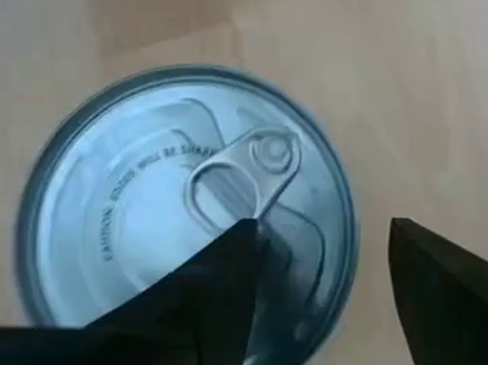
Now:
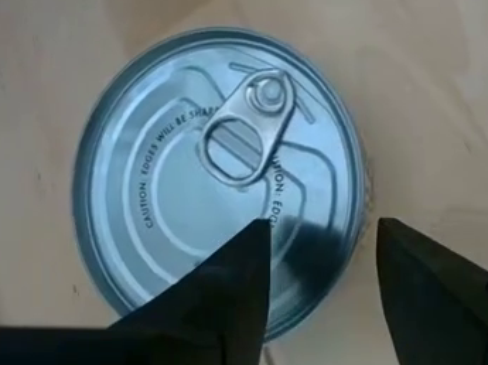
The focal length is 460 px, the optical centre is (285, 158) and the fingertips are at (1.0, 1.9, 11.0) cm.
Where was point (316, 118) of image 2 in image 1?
[316, 187]
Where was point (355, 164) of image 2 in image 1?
[348, 243]
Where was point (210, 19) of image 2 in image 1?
[203, 46]
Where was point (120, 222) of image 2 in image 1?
[71, 251]
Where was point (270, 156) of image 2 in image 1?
[262, 214]
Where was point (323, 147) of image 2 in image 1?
[317, 218]
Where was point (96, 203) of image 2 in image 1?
[46, 223]
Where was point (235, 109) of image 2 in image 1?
[235, 158]
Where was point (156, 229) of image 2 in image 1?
[114, 263]
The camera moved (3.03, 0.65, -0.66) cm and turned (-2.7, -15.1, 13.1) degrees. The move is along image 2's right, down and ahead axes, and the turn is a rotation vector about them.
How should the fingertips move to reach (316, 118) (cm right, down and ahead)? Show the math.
Same point in image 1: (316, 187)
Lens distortion: small
With the camera's turn undone = (316, 187) rotated by (2.7, 15.1, -13.1) degrees = (445, 144)
Disparity in x = 445 - 316 = 129 px
Pixels from centre = 445 - 285 = 160 px
Depth = (focal length * move right - pixels from centre * move ahead) / disparity = (460 * 3.03 - 160 * (-0.66)) / 129 = (1393.8 - (-105.6)) / 129 = 1499.4 / 129 = 11.6 cm
Right of the camera = (x - centre x) * depth / focal length = (316 - 285) * 11.6 / 460 = 0.8 cm
Down from the camera = (y - centre y) * depth / focal length = (118 - 158) * 11.6 / 460 = -1.0 cm
Offset = (right, down, depth) - fingertips = (0.8, -1.0, 11.6) - (1.0, 1.9, 11.0) = (-0.2, -2.9, 0.6) cm
Would the fingertips close on that exact spot? no
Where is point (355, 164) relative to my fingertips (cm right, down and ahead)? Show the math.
Same point in image 1: (348, 243)
Lens distortion: small
With the camera's turn undone = (348, 243) rotated by (2.7, 15.1, -13.1) degrees = (494, 195)
Disparity in x = 494 - 355 = 139 px
Pixels from centre = 494 - 285 = 209 px
Depth = (focal length * move right - pixels from centre * move ahead) / disparity = (460 * 3.03 - 209 * (-0.66)) / 139 = (1393.8 - (-137.94)) / 139 = 1531.74 / 139 = 11.0 cm
Right of the camera = (x - centre x) * depth / focal length = (355 - 285) * 11.0 / 460 = 1.7 cm
Down from the camera = (y - centre y) * depth / focal length = (164 - 158) * 11.0 / 460 = 0.1 cm
Offset = (right, down, depth) - fingertips = (1.7, 0.1, 11.0) - (1.0, 1.9, 11.0) = (0.7, -1.8, 0.0) cm
Would the fingertips close on that exact spot? maybe
